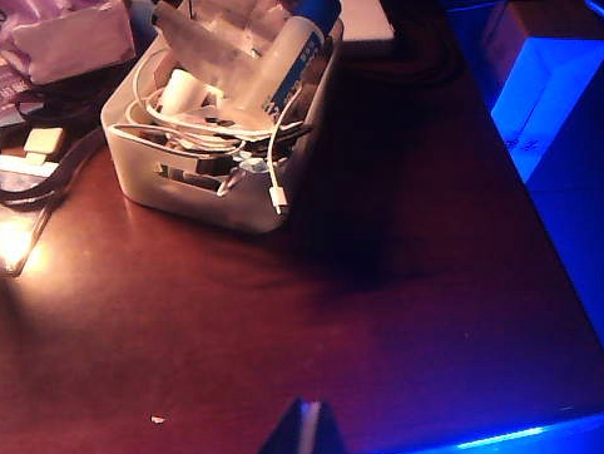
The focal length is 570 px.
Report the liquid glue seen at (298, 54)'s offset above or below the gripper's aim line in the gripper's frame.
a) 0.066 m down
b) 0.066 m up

a

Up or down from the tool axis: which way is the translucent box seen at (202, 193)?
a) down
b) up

a

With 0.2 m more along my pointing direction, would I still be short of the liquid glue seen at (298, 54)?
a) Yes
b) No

a

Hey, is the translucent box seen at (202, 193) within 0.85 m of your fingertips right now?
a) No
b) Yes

b

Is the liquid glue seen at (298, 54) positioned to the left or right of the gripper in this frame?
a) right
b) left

b

